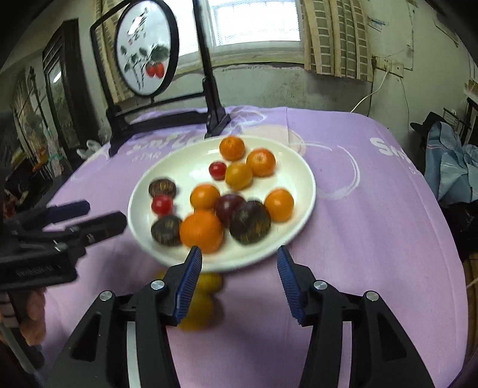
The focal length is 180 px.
For the dark fruit at [249, 226] to end up where the white oval plate at [186, 166] is, the camera-frame move is 10.4 centimetres to the left, 8.8 centimetres up and 13.8 centimetres forward.
In terms of distance from the viewer, the orange at [261, 161] is, compared with the dark fruit at [249, 226], farther.
Which way the orange at [261, 161] moves to reach the red tomato at [161, 205], left or right in the image: left.
Toward the orange at [261, 161], the dark fruit at [249, 226] must move in the image in this vertical direction: up.
